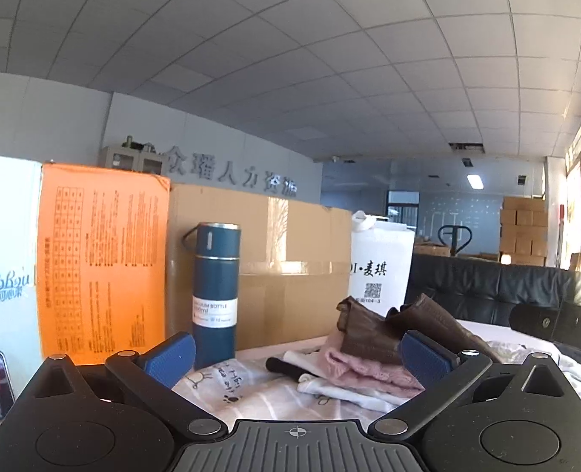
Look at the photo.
Depth of the white bag located at (381, 266) minus depth of the blue vacuum bottle located at (216, 291)?

The white bag located at (381, 266) is more remote from the camera than the blue vacuum bottle located at (216, 291) by 14.3 in.

The spot at (101, 74) or the orange box located at (102, 261), farther from camera?

Between the spot at (101, 74) and the orange box located at (102, 261), the object deeper in the scene is the spot at (101, 74).

Next, the distance between the white bag located at (381, 266) and the orange box located at (102, 261).

The distance separating the white bag located at (381, 266) and the orange box located at (102, 261) is roughly 24.8 in.

Tell me how far into the scene the pink knit located at (362, 370) sits, measured from the camera.

In camera coordinates, the pink knit located at (362, 370) has a depth of 13.0 in.

The cardboard box located at (294, 270): more than 10 in from the lens or not? Answer yes or no.

Yes.

Need depth of the brown garment located at (377, 330) from the camera.

By my estimate, the brown garment located at (377, 330) is 13.5 in from the camera.

